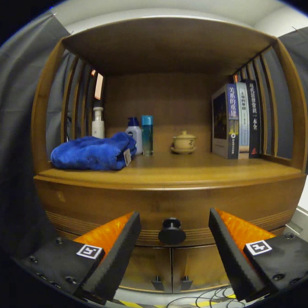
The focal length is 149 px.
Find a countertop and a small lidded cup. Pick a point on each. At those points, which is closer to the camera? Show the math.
Countertop: pixel (192, 169), depth: about 30.0 cm
Small lidded cup: pixel (185, 142), depth: about 48.7 cm
Depths: 30.0 < 48.7
Closer to the camera: countertop
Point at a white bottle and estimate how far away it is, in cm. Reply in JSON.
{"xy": [99, 122], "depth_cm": 45.6}
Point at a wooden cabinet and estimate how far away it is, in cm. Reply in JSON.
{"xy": [169, 197], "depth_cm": 21.8}
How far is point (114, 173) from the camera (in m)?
0.267
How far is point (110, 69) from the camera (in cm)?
46.1
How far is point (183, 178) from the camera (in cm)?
23.7
